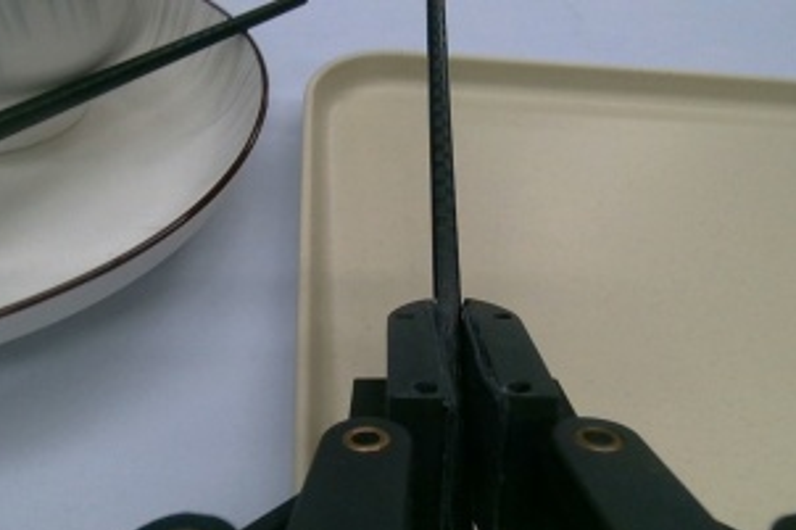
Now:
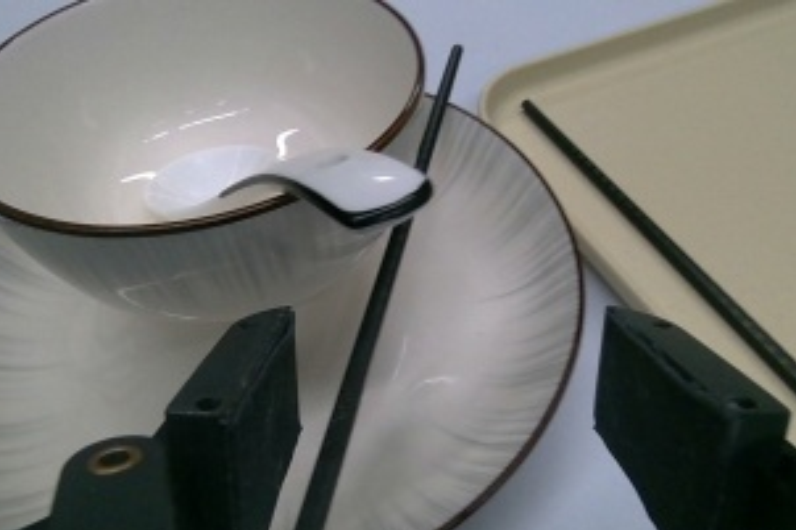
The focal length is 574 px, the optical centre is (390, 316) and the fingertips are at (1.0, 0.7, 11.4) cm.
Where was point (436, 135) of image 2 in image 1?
[208, 43]
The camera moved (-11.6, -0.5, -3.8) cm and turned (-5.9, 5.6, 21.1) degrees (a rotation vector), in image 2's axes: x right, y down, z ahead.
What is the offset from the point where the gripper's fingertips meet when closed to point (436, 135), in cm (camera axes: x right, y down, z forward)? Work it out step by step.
Same point in image 1: (208, 43)
Lens distortion: small
Without the rotation = (208, 43) rotated by (5.9, -5.6, -21.1) degrees = (26, 58)
Shift in x = 26 - 436 = -410 px
Pixels from centre = 26 - 390 = -364 px
Depth = (focal length · move right - pixels from centre · move ahead) / shift = (574 · (-11.6) - (-364) · (-3.8)) / (-410) = (-6658.4 - 1383.2) / (-410) = -8041.6 / (-410) = 19.6 cm
Right of the camera = (x - centre x) · depth / focal length = (436 - 390) · 19.6 / 574 = 1.6 cm
Down from the camera = (y - centre y) · depth / focal length = (135 - 316) · 19.6 / 574 = -6.2 cm
Offset = (right, down, depth) - fingertips = (1.6, -6.2, 19.6) - (1.0, 0.7, 11.4) = (0.6, -6.9, 8.2) cm
Would the fingertips close on that exact spot? no
